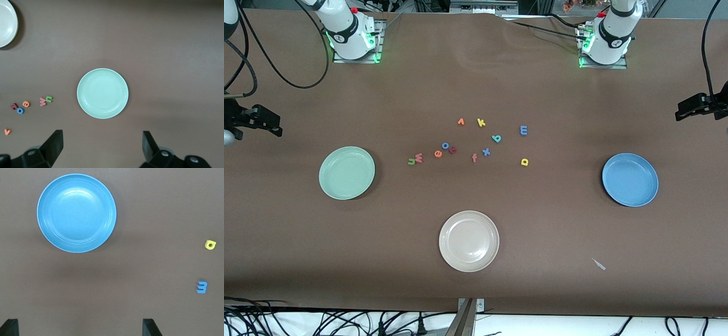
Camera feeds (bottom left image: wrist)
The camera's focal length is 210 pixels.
camera to the blue plate @ (77,212) distance pls
[centimeters]
Approx. 53.2 cm

Is pixel (101,170) out past 30 cm from the camera? Yes or no?
Yes

In the actual world, the blue plate @ (77,212) is how far from pixel (195,229)? [centimeters]
Approx. 32.1 cm

Where along the depth axis is pixel (195,229), counting from the camera? [centimeters]
Approx. 58.6 cm

What's the z-distance of pixel (6,310) from the camera? [centimeters]
Approx. 59.8 cm

From the camera, how far is pixel (9,294)? [centimeters]
Approx. 58.4 cm

the depth at pixel (102,298)? [centimeters]
Approx. 61.7 cm

